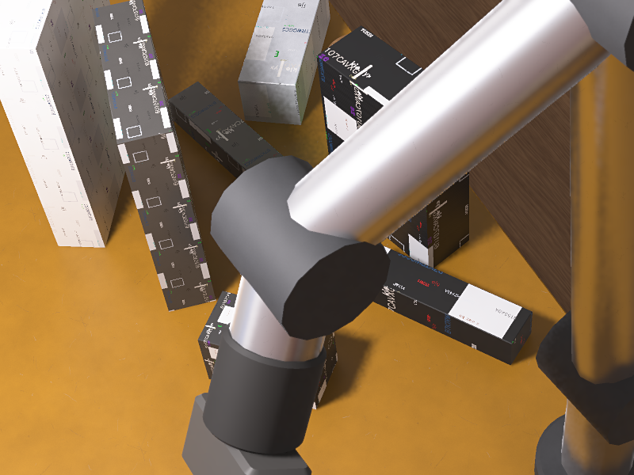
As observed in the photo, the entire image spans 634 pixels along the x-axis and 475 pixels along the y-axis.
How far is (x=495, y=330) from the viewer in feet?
4.335

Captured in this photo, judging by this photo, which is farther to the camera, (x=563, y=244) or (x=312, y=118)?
(x=563, y=244)

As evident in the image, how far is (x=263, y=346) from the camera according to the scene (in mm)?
880

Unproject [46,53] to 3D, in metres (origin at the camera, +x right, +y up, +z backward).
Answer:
(-0.261, 0.178, -1.273)

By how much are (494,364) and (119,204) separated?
476 mm

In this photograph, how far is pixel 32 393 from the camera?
54.01 inches

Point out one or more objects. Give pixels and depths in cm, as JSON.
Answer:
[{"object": "box", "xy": [455, 308], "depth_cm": 134.2}]

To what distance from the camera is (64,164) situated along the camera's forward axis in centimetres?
137.4

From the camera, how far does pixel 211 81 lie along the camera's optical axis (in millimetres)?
1634

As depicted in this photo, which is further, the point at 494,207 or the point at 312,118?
the point at 494,207

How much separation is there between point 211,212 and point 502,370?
1.266 ft

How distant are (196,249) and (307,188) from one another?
1.701 feet

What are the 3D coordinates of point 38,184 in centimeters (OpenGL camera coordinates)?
(-29.7, 5.6, -140.7)

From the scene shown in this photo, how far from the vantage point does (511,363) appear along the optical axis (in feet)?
4.400

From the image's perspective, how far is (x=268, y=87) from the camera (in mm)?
1533

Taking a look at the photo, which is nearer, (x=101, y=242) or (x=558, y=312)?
(x=558, y=312)

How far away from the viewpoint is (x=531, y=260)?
2.366m

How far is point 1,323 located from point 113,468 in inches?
9.08
